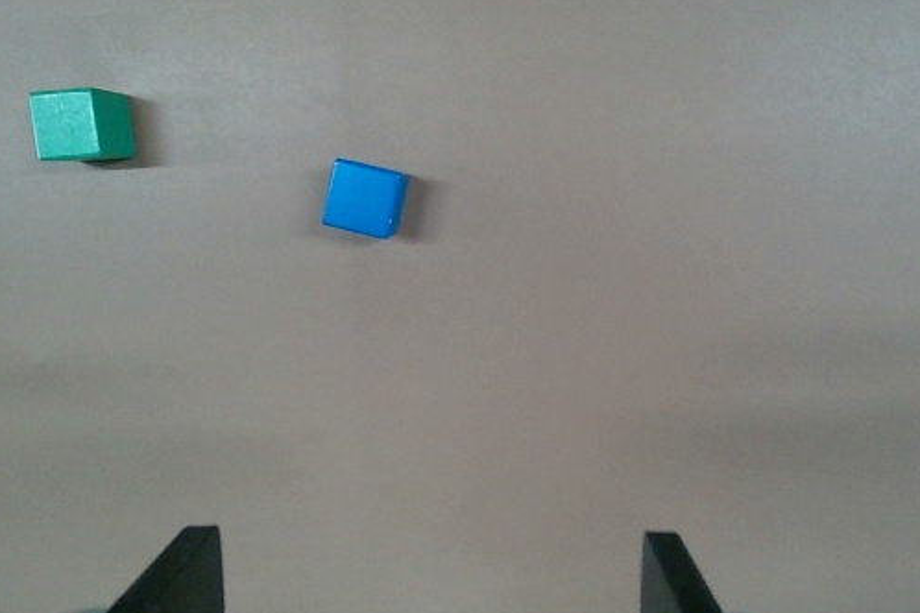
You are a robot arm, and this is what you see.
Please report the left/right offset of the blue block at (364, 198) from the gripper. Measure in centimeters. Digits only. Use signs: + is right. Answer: -7.4
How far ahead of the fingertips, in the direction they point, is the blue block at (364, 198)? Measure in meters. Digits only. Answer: 0.366
